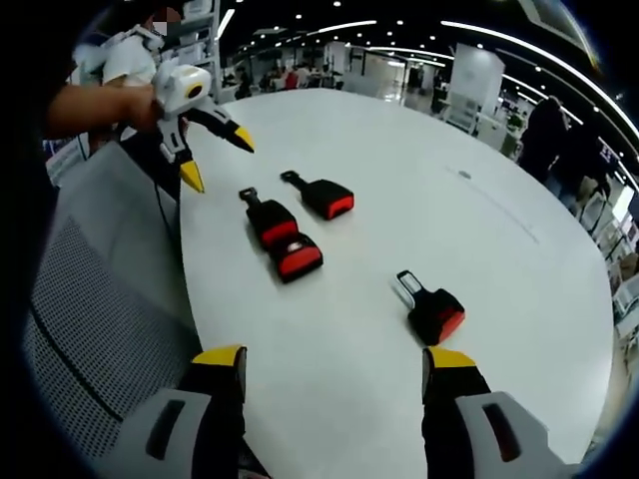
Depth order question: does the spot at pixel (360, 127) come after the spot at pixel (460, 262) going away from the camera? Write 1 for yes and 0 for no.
1
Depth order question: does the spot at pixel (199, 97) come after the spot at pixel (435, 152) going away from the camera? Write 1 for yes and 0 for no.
0
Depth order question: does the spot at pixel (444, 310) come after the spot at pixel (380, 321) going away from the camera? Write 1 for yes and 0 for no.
0
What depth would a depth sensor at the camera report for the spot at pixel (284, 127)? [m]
about 0.621 m
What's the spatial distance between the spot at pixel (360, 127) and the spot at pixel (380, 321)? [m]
about 0.651 m
